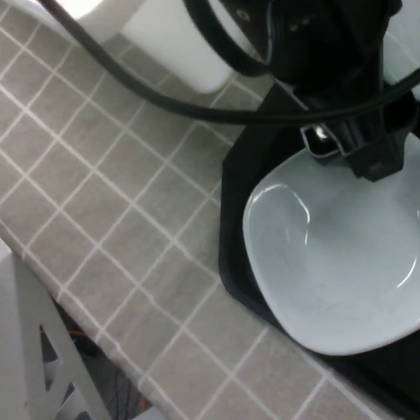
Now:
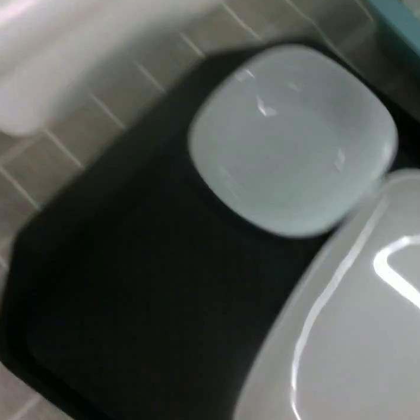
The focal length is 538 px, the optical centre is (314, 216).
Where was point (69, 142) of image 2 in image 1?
[257, 85]
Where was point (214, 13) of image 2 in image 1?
out of view
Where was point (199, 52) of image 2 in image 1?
out of view
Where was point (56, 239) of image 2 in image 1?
[258, 161]
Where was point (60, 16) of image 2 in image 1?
out of view
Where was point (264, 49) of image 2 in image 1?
out of view
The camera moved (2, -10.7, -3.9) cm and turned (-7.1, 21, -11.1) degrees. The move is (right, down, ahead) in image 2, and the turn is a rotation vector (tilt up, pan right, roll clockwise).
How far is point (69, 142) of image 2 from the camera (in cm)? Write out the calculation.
Same point in image 1: (257, 85)
Lens distortion: small
Corrected for the turn = (257, 85) rotated by (7.1, -21, 11.1) degrees = (72, -38)
Disparity in y = -38 − 142 = -180 px
Pixels from centre = -38 − 216 = -254 px
Depth = (focal length × move down − pixels from centre × move ahead) / disparity = (538 × (-10.7) − (-254) × (-3.9)) / (-180) = (-5756.6 − 990.6) / (-180) = -6747.2 / (-180) = 37.5 cm
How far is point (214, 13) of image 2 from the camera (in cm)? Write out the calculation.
Same point in image 1: out of view, so can't triangulate
Depth ≈ 40.3 cm
